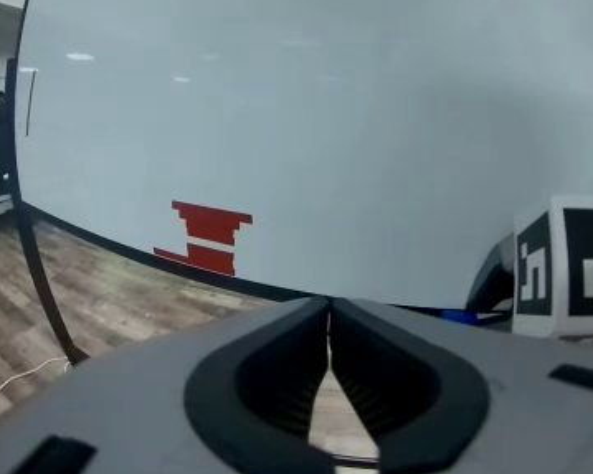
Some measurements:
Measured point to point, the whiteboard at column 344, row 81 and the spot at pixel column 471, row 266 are twenty-three centimetres apart.
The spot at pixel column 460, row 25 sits fourteen centimetres from the camera.
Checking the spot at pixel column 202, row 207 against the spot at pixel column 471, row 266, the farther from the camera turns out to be the spot at pixel column 202, row 207.
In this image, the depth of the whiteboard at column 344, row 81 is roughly nineteen centimetres.
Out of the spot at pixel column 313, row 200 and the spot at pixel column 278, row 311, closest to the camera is the spot at pixel column 278, row 311.
